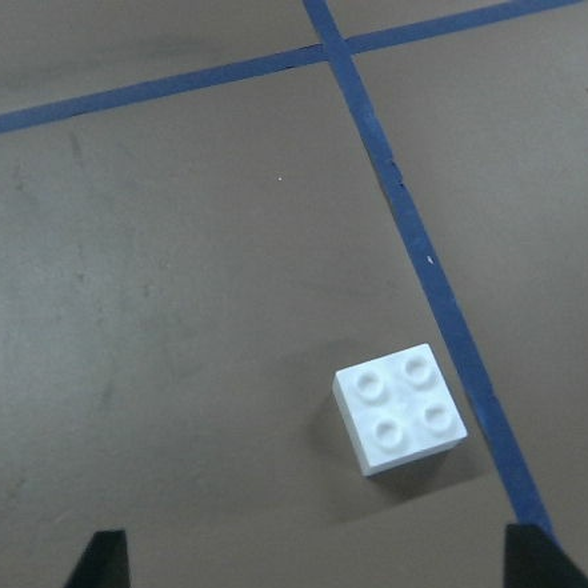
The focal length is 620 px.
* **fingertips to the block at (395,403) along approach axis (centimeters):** 3.5
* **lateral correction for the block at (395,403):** right
